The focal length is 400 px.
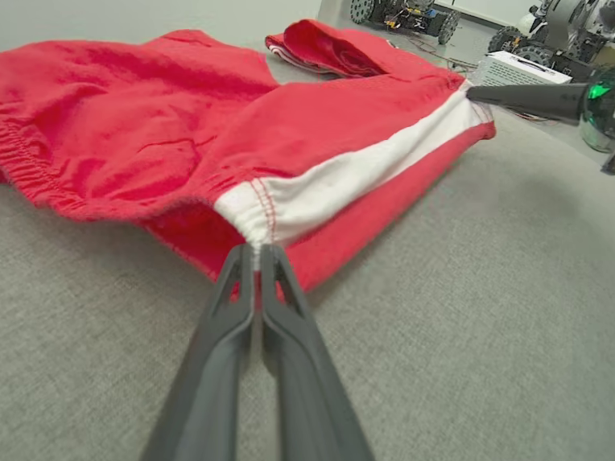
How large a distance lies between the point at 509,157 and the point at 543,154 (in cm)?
6.7

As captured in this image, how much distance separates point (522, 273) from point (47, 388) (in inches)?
10.29

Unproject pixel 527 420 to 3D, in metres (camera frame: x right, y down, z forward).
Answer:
(0.094, 0.082, 0.181)

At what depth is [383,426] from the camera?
150mm

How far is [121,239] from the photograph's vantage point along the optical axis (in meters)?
0.169

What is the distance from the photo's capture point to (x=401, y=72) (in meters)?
0.398

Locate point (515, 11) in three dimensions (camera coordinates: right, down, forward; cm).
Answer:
(153.0, -162.8, 315.3)

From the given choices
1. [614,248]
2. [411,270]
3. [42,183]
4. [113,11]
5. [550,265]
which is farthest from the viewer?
[113,11]

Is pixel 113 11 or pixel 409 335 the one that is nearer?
pixel 409 335

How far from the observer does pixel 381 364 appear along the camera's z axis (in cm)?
16.9

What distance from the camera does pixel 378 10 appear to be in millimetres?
2650

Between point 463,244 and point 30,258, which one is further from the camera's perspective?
point 463,244

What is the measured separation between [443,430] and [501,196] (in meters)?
0.220

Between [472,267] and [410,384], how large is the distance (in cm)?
10.1

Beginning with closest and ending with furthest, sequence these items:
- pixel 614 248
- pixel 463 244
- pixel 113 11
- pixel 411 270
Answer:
1. pixel 411 270
2. pixel 463 244
3. pixel 614 248
4. pixel 113 11

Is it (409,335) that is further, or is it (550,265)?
(550,265)

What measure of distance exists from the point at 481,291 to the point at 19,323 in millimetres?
224

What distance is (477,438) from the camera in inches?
6.45

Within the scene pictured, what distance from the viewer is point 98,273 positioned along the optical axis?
15.2 centimetres

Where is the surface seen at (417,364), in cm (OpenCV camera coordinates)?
(4.6, 5.7, 17.6)

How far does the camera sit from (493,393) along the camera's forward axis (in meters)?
0.184

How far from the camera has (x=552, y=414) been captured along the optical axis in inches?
7.50

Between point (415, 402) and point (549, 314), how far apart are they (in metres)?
0.125
